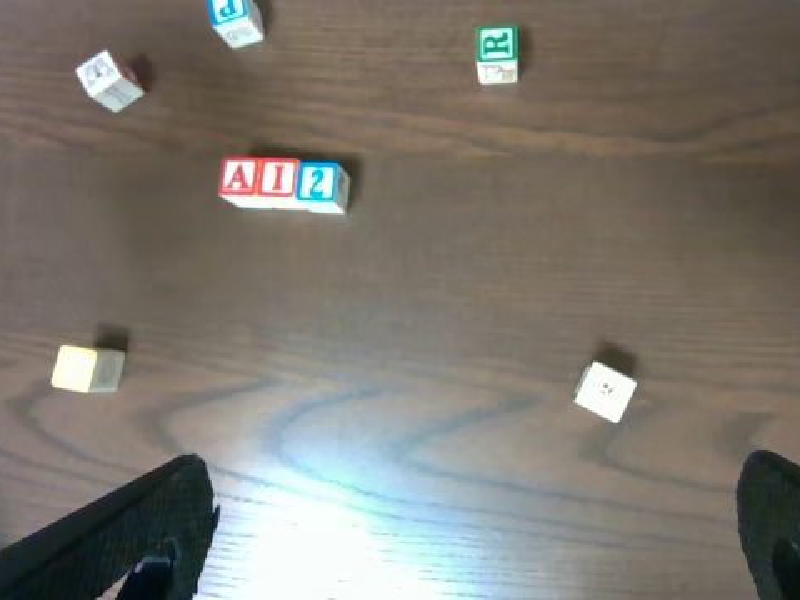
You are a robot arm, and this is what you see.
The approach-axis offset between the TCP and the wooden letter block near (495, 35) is 36.4cm.
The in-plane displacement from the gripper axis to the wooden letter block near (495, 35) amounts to 1.9cm right and 8.2cm up.
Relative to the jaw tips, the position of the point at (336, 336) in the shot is higher.
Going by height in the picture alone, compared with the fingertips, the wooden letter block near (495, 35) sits higher.
